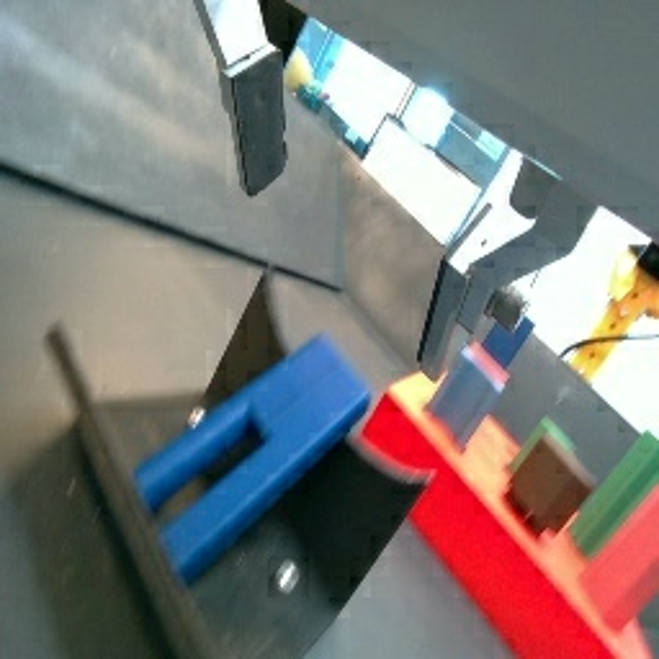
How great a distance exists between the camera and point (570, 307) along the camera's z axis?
7.800 ft

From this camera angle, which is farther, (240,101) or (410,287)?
(410,287)

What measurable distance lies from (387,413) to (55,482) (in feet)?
0.741

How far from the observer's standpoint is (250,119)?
16.8 cm

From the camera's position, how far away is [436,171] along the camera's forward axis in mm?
2159

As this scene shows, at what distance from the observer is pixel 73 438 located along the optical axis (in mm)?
171

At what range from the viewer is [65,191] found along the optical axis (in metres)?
0.303

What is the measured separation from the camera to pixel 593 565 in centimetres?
29.2

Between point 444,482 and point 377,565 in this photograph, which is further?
point 444,482

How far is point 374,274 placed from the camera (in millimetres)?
663

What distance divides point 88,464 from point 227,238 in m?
0.298

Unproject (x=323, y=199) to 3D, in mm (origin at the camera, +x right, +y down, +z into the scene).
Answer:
(2, -155, 636)

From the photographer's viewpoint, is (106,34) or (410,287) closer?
(106,34)

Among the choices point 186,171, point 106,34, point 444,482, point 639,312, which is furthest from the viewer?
point 639,312

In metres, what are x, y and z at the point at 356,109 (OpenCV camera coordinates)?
(0.284, -1.356, 3.283)

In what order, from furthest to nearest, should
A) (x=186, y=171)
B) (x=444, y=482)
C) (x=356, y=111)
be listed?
(x=356, y=111), (x=186, y=171), (x=444, y=482)

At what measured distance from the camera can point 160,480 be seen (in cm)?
15.5

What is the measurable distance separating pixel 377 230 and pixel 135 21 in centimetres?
41.3

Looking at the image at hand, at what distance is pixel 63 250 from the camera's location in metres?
0.255

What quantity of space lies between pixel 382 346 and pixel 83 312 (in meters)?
0.445

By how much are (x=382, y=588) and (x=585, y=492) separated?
0.164 metres

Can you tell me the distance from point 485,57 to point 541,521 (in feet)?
0.972

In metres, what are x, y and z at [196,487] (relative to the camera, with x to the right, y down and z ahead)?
(-0.058, 0.055, 0.186)
